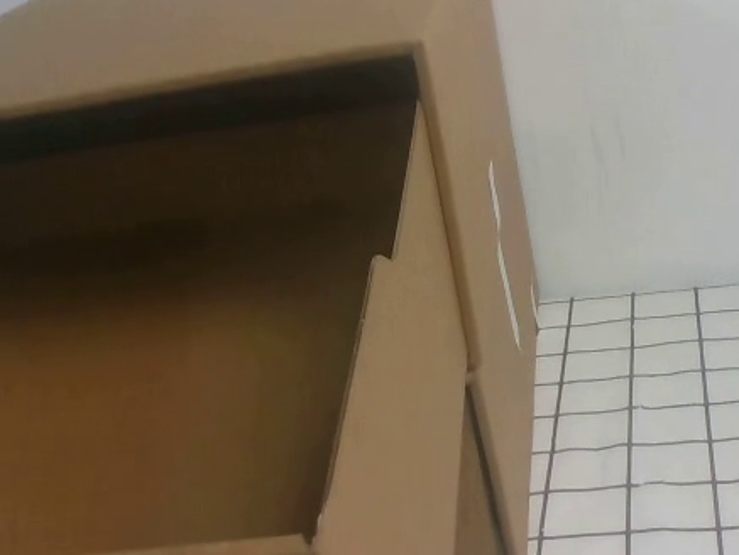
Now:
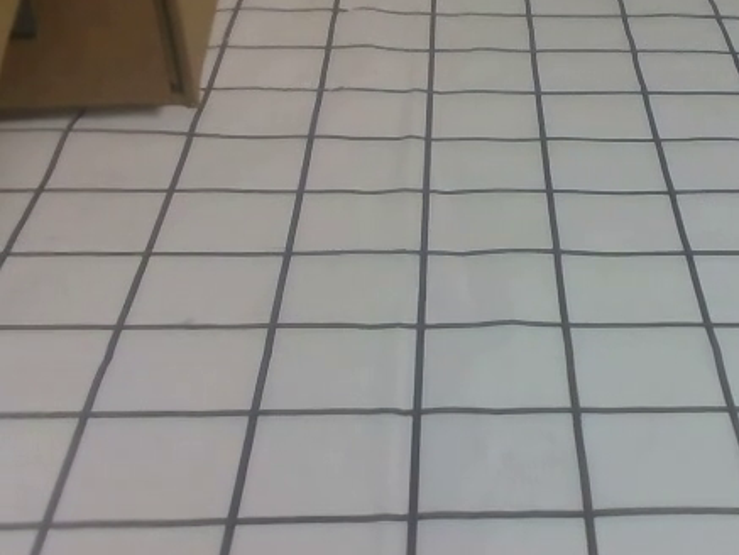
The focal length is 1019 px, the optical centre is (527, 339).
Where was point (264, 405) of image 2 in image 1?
out of view
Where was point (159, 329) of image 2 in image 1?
out of view
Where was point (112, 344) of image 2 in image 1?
out of view
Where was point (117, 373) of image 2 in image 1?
out of view
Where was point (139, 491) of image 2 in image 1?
out of view
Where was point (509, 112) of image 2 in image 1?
out of view
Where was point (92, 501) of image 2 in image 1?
out of view
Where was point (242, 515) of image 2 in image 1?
out of view
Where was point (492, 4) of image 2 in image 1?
out of view
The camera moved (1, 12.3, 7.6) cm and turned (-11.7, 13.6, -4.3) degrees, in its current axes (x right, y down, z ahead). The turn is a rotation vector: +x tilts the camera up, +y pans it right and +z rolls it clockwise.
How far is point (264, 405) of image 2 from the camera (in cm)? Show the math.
Same point in image 1: out of view, so can't triangulate
Depth ≈ 30.6 cm
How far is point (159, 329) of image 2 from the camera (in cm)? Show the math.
Same point in image 1: out of view, so can't triangulate
Depth ≈ 32.8 cm
